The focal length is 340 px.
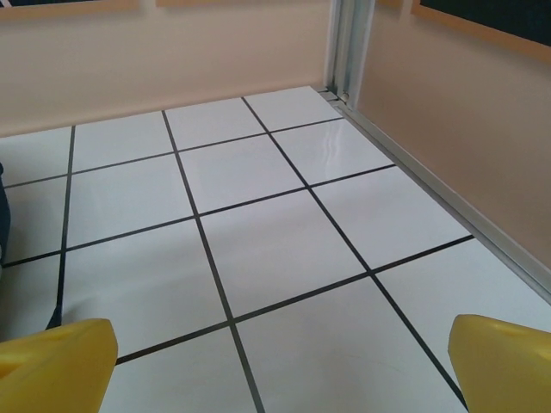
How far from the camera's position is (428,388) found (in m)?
0.180

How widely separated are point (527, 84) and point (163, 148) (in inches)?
12.85

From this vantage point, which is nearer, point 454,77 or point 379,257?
point 379,257

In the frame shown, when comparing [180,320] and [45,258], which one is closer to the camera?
[180,320]

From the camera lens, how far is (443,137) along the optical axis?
352mm

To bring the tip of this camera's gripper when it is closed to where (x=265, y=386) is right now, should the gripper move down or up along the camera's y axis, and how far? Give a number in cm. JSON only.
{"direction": "down", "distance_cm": 6.0}

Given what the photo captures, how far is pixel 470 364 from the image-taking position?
8.4 centimetres

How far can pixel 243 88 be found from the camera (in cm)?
45.6

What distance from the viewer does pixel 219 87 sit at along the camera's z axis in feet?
1.462

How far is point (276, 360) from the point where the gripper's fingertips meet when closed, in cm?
11.0

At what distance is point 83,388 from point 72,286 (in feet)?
0.568

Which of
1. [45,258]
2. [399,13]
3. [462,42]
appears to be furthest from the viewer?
[399,13]

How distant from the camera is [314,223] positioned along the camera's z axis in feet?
0.887

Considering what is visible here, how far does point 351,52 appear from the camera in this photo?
0.448 meters

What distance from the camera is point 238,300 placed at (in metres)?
0.219

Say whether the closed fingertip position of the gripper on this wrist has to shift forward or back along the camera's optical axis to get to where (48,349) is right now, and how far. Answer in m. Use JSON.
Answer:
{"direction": "back", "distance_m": 0.021}

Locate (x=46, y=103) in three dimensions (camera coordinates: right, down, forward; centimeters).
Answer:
(-26.6, -12.4, 39.0)

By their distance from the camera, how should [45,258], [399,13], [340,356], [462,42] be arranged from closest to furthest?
[340,356]
[45,258]
[462,42]
[399,13]

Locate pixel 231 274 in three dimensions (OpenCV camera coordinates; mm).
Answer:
(-30, 44, 234)

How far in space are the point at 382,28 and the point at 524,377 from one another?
1.412ft

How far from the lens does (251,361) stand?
191mm

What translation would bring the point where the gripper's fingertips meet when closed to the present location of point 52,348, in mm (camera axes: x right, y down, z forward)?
(-50, -5, -20)

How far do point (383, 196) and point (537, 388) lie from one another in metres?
0.239

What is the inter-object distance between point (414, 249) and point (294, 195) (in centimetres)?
10.6

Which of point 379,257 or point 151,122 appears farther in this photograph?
point 151,122

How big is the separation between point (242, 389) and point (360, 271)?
10.9cm

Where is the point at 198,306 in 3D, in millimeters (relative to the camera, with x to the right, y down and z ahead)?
(-49, 61, 216)
